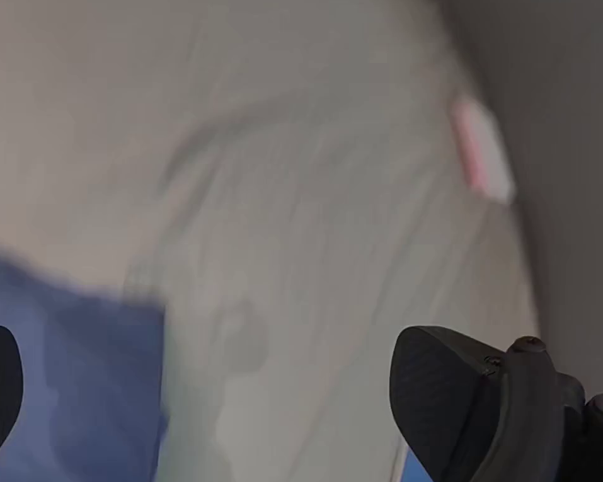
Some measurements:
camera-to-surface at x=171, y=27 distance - 39 cm
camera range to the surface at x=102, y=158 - 30 cm
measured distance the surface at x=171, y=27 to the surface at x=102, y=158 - 23 cm
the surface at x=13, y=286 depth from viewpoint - 22 cm
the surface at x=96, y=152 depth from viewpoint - 29 cm
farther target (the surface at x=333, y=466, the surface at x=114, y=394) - the surface at x=333, y=466
